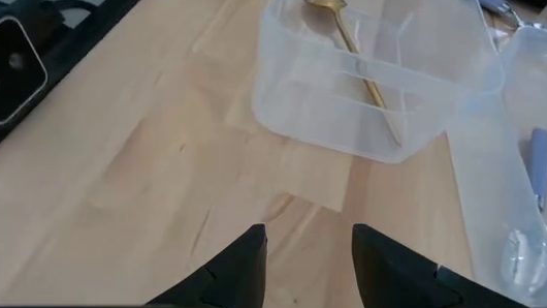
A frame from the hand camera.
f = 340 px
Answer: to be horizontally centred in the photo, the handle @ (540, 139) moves left.
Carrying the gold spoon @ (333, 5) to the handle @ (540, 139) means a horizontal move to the right in the frame.
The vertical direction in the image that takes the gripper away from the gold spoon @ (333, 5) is down.
